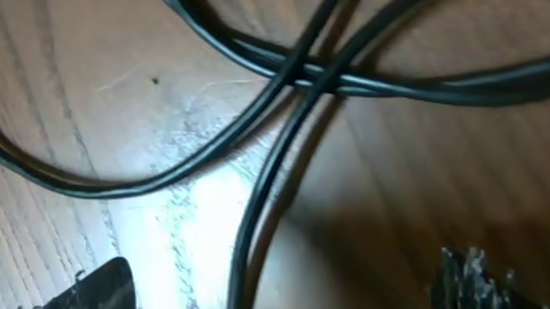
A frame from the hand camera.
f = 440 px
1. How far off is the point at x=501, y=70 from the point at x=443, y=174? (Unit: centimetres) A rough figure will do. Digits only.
3
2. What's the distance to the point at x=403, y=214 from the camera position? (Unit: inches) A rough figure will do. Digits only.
5
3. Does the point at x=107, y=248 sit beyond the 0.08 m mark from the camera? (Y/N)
Y.
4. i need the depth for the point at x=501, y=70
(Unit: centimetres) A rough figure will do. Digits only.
11
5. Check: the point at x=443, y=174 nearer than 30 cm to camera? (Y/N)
Y.
